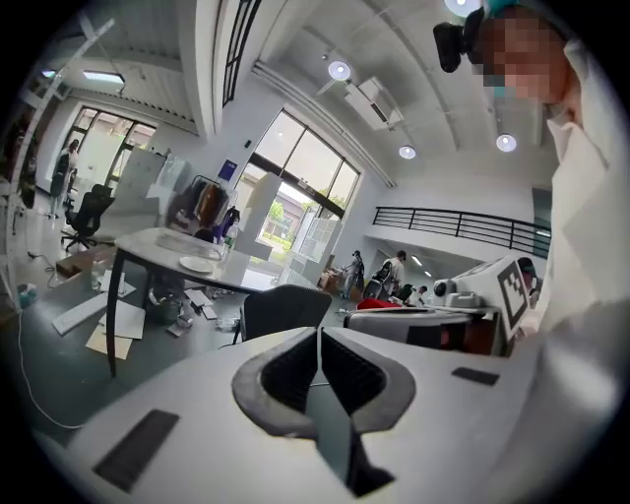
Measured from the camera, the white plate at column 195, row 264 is 0.526 m away.
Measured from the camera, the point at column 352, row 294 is 4.713 m away.
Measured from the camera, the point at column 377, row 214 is 5.530 m away.
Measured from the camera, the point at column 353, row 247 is 5.321 m away.
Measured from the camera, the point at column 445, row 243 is 3.304 m away.
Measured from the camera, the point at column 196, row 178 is 2.431 m away.
